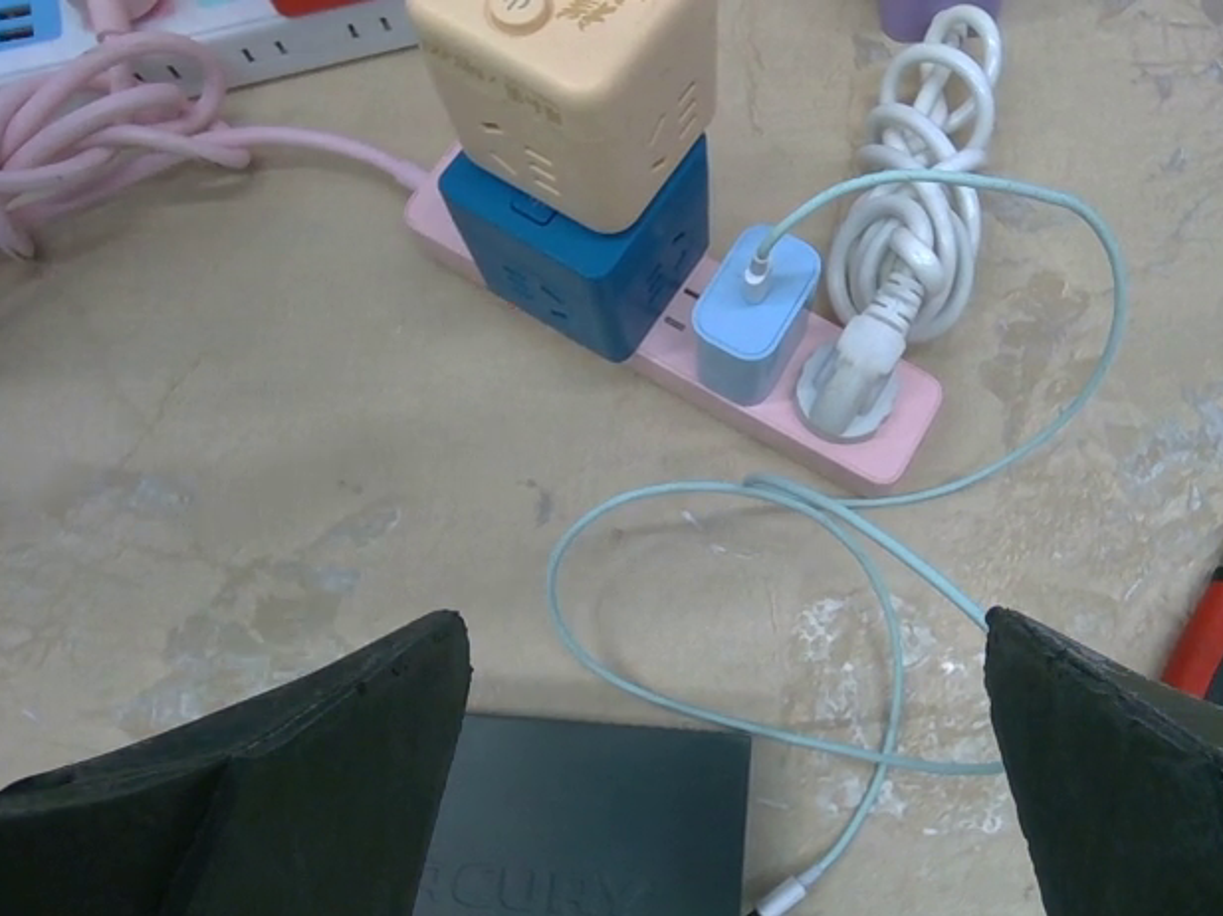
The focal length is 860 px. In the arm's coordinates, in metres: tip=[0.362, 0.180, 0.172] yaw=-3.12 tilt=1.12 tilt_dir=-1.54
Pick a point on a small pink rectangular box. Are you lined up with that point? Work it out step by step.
Small pink rectangular box: pixel (865, 464)
Where the gripper would land if lowered straight down: (742, 700)
Offset right in the image ≈ 0.042 m
Offset up in the image ≈ 0.074 m
Image right, in the arm's axes = (cos(yaw), sin(yaw)) = (cos(-3.12), sin(-3.12)) = (-1.000, -0.022)
Image up, in the arm's axes = (-sin(yaw), cos(yaw)) = (0.022, -1.000)
Move = offset right × image right + offset up × image up = 0.042 × (-1.000, -0.022) + 0.074 × (0.022, -1.000) = (-0.040, -0.075) m
New position = tip + move = (0.362, 0.180) + (-0.040, -0.075) = (0.322, 0.105) m
Length of the move = √((-0.040)² + (-0.075)²) = 0.085 m
Lined up (within 0.02 m)? 0.085 ≥ 0.02, so no
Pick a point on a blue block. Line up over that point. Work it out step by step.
Blue block: pixel (595, 282)
Where the gripper would land if lowered straight down: (742, 700)
Offset right in the image ≈ -0.039 m
Offset up in the image ≈ 0.108 m
Image right, in the arm's axes = (cos(yaw), sin(yaw)) = (cos(-3.12), sin(-3.12)) = (-1.000, -0.022)
Image up, in the arm's axes = (-sin(yaw), cos(yaw)) = (0.022, -1.000)
Move = offset right × image right + offset up × image up = -0.039 × (-1.000, -0.022) + 0.108 × (0.022, -1.000) = (0.041, -0.107) m
New position = tip + move = (0.362, 0.180) + (0.041, -0.107) = (0.403, 0.073) m
Length of the move = √(0.041² + (-0.107)²) = 0.115 m
Already lined up (within 0.02 m)? 0.115 ≥ 0.02, so no
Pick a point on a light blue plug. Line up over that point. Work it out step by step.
Light blue plug: pixel (748, 332)
Where the gripper would land if lowered straight down: (742, 700)
Offset right in the image ≈ 0.003 m
Offset up in the image ≈ 0.100 m
Image right, in the arm's axes = (cos(yaw), sin(yaw)) = (cos(-3.12), sin(-3.12)) = (-1.000, -0.022)
Image up, in the arm's axes = (-sin(yaw), cos(yaw)) = (0.022, -1.000)
Move = offset right × image right + offset up × image up = 0.003 × (-1.000, -0.022) + 0.100 × (0.022, -1.000) = (-0.001, -0.100) m
New position = tip + move = (0.362, 0.180) + (-0.001, -0.100) = (0.361, 0.080) m
Length of the move = √((-0.001)² + (-0.100)²) = 0.100 m
Already lined up (within 0.02 m)? 0.100 ≥ 0.02, so no
